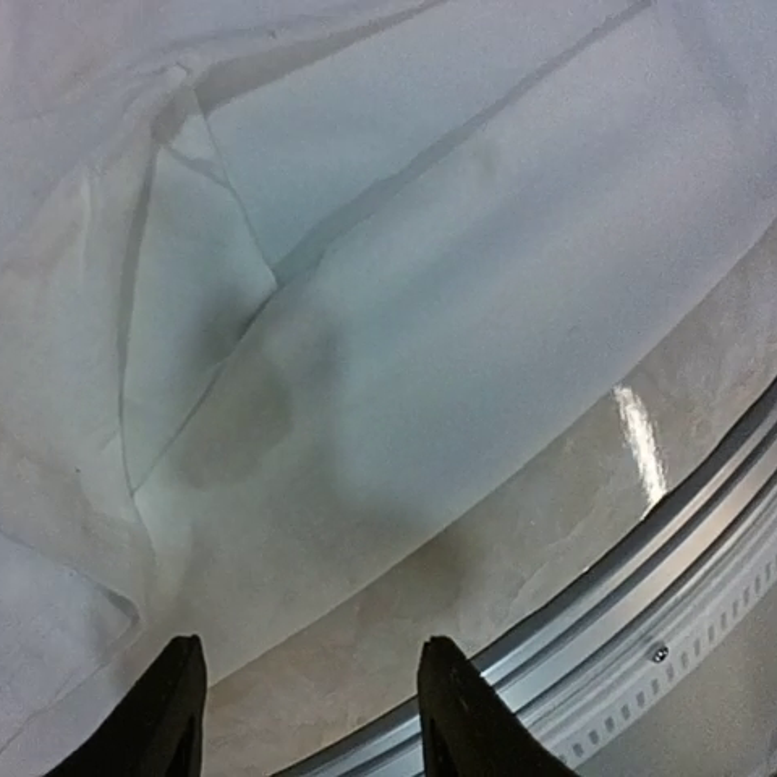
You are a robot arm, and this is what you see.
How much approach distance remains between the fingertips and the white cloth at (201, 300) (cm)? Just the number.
7.7
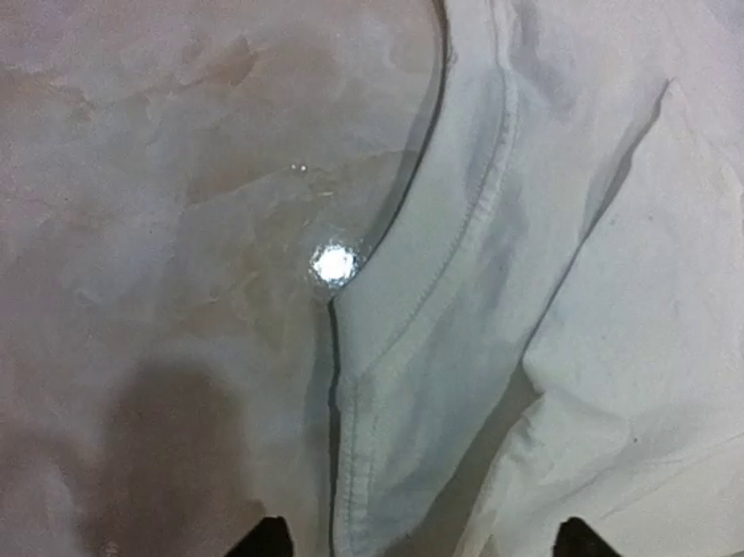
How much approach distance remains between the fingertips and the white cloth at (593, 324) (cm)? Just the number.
8.1
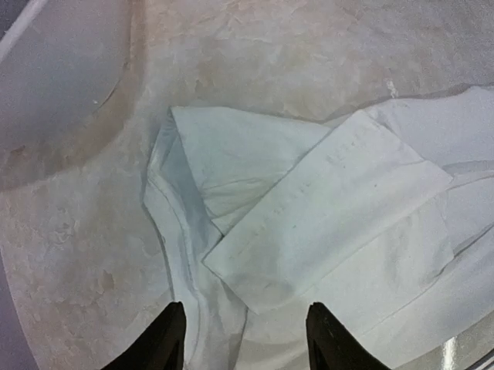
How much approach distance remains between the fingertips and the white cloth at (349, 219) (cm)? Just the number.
11.0
